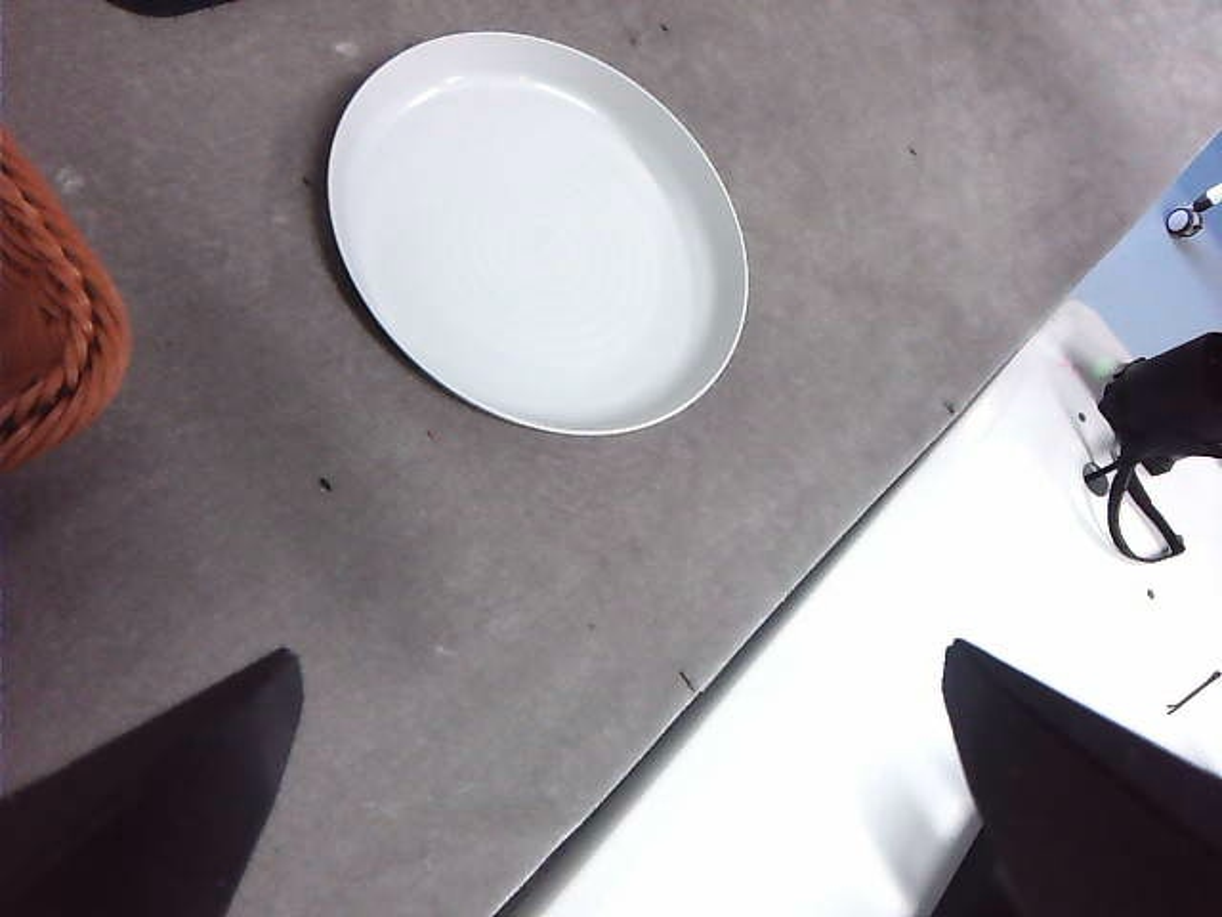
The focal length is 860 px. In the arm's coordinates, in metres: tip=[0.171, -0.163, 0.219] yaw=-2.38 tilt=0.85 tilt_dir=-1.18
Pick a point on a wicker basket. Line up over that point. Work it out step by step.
Wicker basket: pixel (65, 333)
Where the gripper would land: (402, 770)
Error right in the image ≈ -0.110 m
Error up in the image ≈ 0.102 m
Image right, in the arm's axes = (cos(yaw), sin(yaw)) = (cos(-2.38), sin(-2.38)) = (-0.724, -0.690)
Image up, in the arm's axes = (-sin(yaw), cos(yaw)) = (0.690, -0.724)
Move = error right * image right + error up * image up = -0.110 * (-0.724, -0.690) + 0.102 * (0.690, -0.724) = (0.150, 0.002) m
Goal = tip + move = (0.171, -0.163) + (0.150, 0.002) = (0.321, -0.161) m
Distance to move = sqrt(0.150^2 + 0.002^2) = 0.150 m
Lined up to begin with (within 0.02 m)? 0.150 >= 0.02, so no
